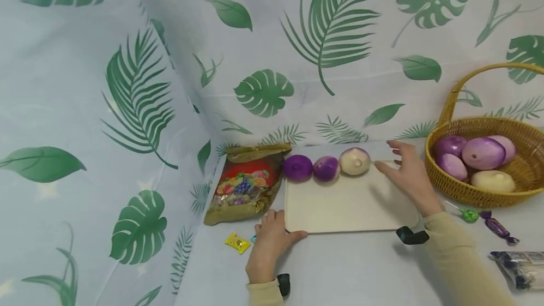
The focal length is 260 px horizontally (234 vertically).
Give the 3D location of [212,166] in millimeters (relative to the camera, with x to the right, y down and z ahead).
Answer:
(-182, 47, 820)

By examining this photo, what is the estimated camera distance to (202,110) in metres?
0.721

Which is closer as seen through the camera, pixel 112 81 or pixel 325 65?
pixel 112 81

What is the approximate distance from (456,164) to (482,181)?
0.061 metres

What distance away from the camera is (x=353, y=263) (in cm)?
53.0

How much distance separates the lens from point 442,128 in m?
0.639

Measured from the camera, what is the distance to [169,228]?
0.553 meters

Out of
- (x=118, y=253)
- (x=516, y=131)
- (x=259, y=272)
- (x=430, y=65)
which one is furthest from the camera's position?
(x=516, y=131)

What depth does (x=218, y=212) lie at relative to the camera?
2.191ft

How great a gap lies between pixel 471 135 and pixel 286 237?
0.568 meters

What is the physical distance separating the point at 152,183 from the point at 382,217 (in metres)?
0.489

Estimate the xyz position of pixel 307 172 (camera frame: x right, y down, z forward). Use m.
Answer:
(0.093, 0.056, 0.677)

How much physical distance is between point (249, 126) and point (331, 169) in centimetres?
26.7

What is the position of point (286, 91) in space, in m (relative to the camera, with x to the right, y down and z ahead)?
(0.036, -0.167, 0.660)

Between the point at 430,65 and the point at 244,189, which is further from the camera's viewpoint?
the point at 244,189

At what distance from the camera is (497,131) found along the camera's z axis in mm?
629

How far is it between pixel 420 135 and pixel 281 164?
1.300ft

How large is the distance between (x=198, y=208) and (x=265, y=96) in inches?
14.56

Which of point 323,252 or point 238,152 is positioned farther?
point 238,152

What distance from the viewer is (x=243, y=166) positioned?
2.423 ft

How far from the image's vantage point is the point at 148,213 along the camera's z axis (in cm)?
47.8

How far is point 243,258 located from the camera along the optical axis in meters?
0.607

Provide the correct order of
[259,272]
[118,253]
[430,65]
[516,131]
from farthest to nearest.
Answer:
[516,131] > [430,65] > [259,272] > [118,253]
